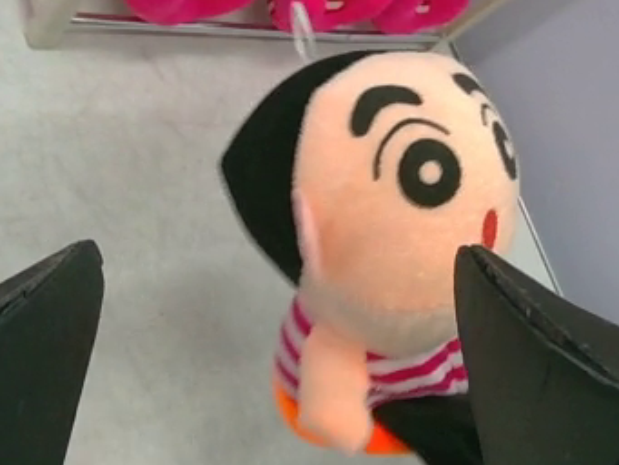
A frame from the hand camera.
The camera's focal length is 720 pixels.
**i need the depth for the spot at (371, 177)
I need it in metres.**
0.214 metres.

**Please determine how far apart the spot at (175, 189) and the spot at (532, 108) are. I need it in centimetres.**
49.2 centimetres.

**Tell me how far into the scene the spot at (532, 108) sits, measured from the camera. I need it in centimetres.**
82.5 centimetres.

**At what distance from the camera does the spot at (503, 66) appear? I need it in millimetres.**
843 millimetres.

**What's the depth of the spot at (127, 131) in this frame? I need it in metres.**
0.496 metres.

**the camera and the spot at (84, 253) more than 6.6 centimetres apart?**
Yep.

